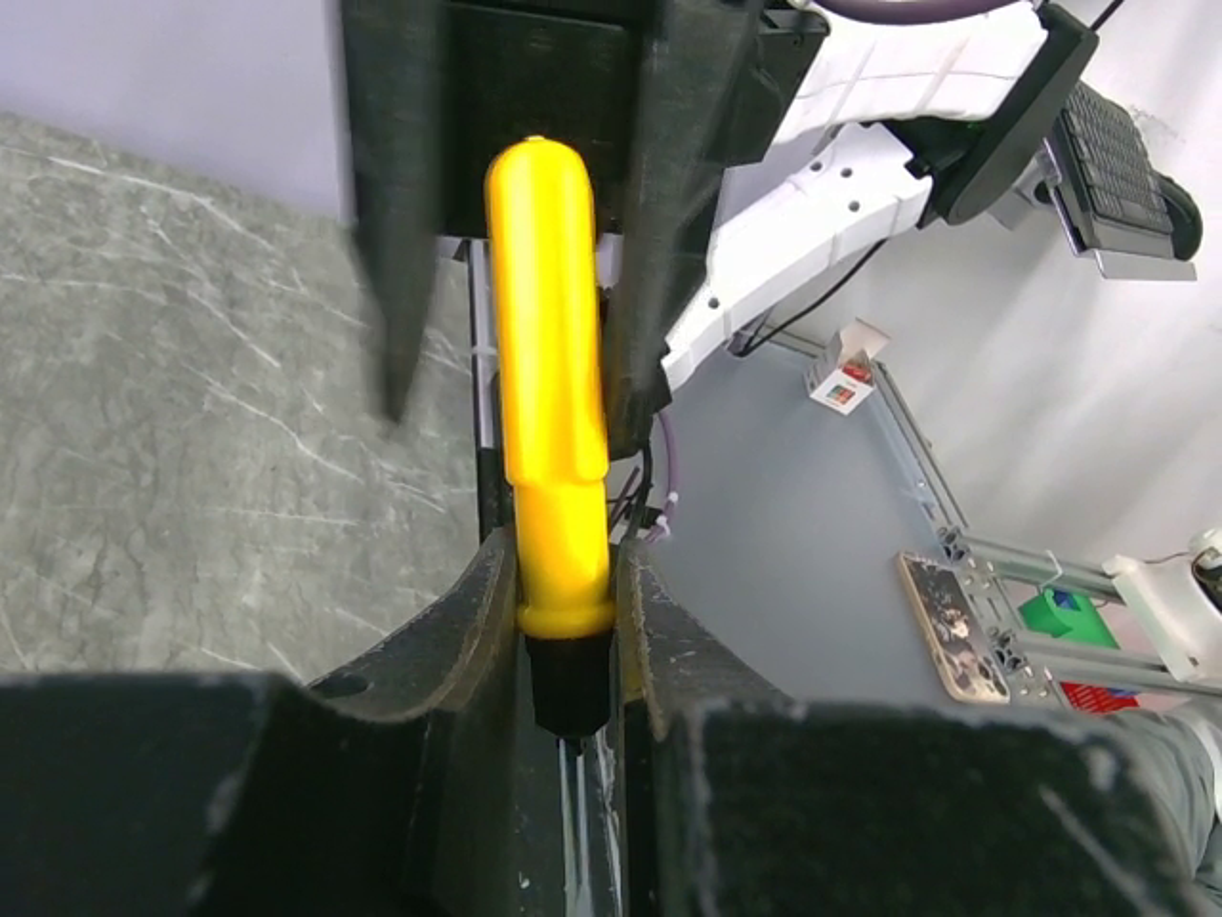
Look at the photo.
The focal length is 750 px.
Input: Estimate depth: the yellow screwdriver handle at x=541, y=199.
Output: The depth is 0.12 metres.
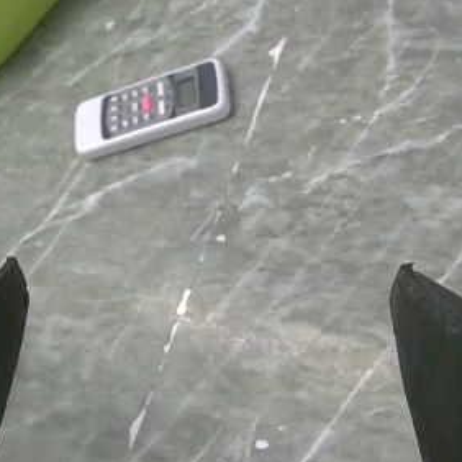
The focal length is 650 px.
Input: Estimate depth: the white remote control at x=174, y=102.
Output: The depth is 0.51 metres.
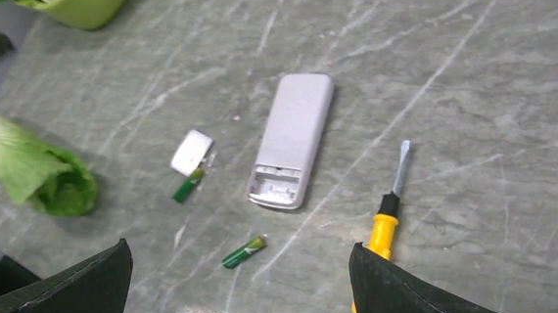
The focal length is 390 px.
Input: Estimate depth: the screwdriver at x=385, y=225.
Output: The depth is 0.30 metres.
